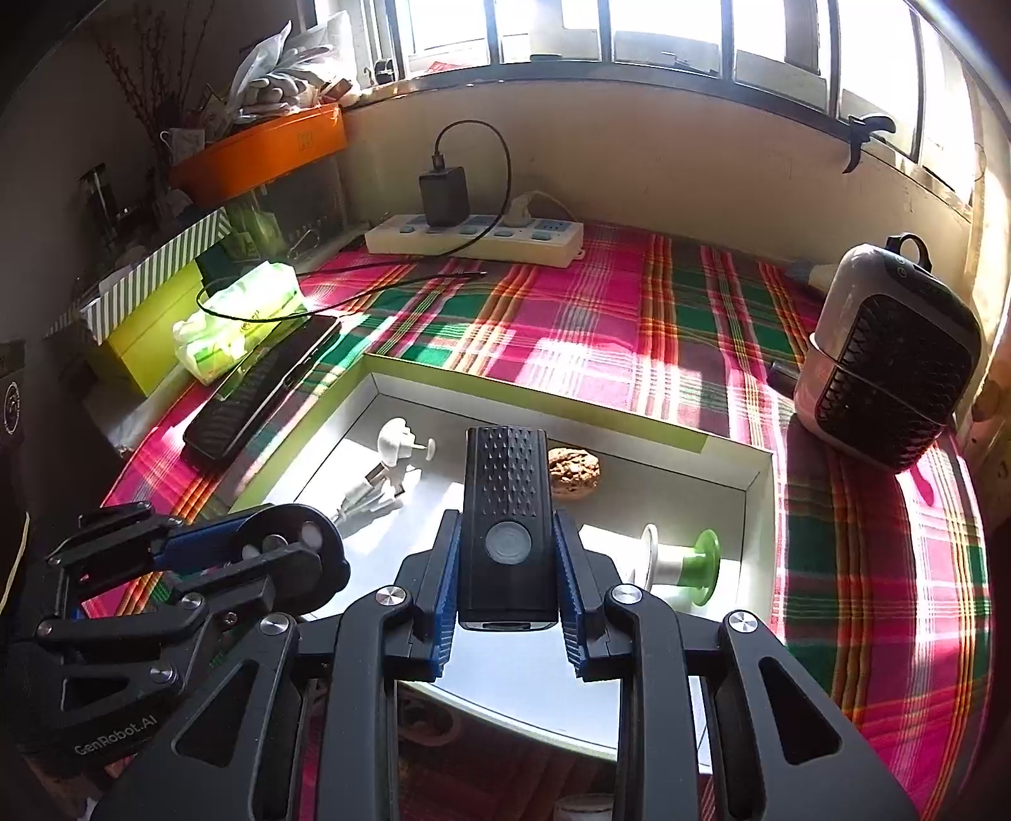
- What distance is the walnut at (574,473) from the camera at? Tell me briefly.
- 0.175 m from the camera.
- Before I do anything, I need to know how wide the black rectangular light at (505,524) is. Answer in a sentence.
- That'd be about 0.026 m.
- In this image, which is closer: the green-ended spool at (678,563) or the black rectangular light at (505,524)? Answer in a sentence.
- The closer one is the black rectangular light.
